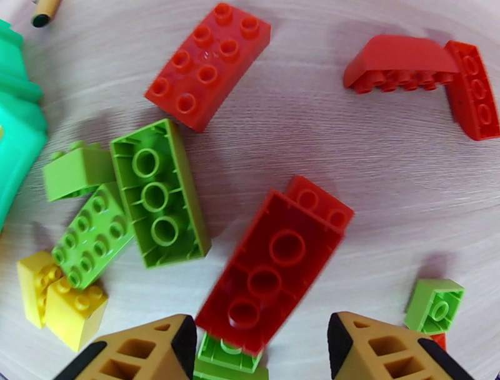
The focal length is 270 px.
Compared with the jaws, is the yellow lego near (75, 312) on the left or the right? Pretty sure it's left.
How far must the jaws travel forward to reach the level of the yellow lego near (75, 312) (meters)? 0.01 meters in the pointing direction.
